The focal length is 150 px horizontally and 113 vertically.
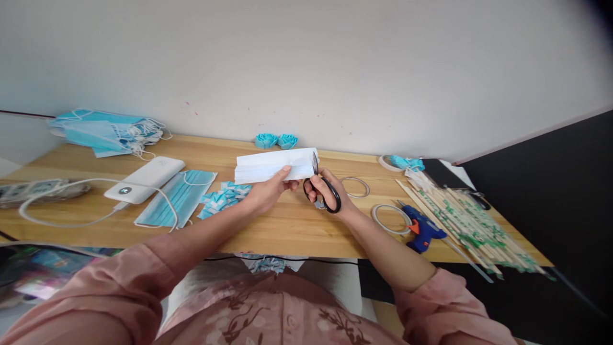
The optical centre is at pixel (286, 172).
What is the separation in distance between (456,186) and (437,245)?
0.987 ft

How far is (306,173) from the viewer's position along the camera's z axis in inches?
11.17

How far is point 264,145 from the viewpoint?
46.5 centimetres

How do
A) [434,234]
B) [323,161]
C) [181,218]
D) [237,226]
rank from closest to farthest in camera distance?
1. [237,226]
2. [181,218]
3. [434,234]
4. [323,161]

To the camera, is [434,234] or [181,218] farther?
[434,234]

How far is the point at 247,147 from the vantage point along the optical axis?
0.476m

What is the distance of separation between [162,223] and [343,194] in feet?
1.151

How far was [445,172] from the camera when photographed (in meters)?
0.497

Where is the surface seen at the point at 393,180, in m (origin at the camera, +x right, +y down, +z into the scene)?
(0.328, 0.034, 0.461)

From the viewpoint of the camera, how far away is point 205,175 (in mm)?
378

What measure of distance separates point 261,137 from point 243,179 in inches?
9.33

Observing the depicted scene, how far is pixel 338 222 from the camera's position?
338 millimetres

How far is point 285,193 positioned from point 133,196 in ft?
1.028

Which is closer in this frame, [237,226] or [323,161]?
[237,226]

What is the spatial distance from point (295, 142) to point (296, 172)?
224 mm

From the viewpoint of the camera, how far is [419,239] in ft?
1.036

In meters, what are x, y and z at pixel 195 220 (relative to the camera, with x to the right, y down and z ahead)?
(-0.181, 0.128, 0.299)

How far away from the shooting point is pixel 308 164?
11.11 inches

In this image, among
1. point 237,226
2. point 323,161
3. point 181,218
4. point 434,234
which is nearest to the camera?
point 237,226

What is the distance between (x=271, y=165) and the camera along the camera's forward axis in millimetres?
280

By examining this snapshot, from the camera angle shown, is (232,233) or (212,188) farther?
(212,188)

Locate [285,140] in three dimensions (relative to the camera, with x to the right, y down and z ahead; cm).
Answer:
(-0.3, -12.5, 45.9)

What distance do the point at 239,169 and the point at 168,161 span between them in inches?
8.21
